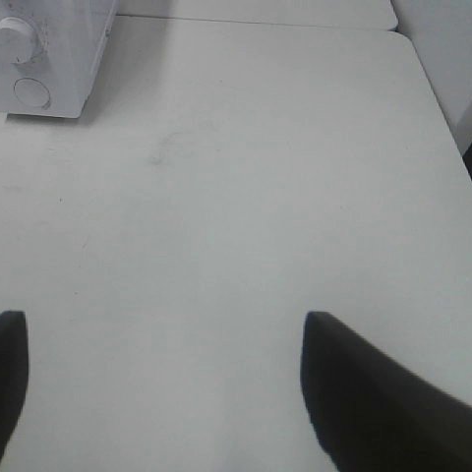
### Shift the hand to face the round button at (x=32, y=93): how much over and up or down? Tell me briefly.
Just 12.7 cm left and 1.1 cm up.

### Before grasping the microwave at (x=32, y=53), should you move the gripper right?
no

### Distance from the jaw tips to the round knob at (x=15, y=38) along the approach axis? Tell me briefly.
About 36.3 cm, forward only.

